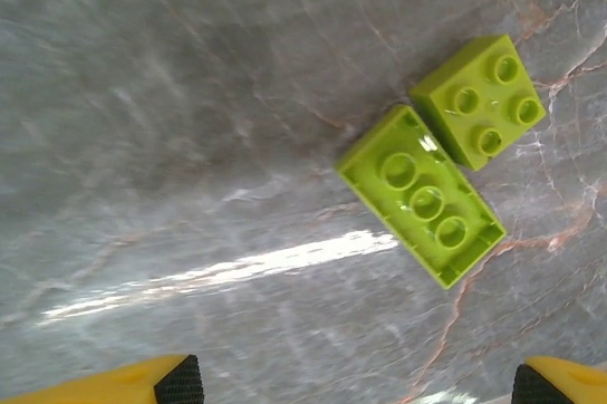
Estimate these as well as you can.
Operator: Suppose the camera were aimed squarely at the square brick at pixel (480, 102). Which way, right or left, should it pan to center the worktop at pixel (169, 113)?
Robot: left
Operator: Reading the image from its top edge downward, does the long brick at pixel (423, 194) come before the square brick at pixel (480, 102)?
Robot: no
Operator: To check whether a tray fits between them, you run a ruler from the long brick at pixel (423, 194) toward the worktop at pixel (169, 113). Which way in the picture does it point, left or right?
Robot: left
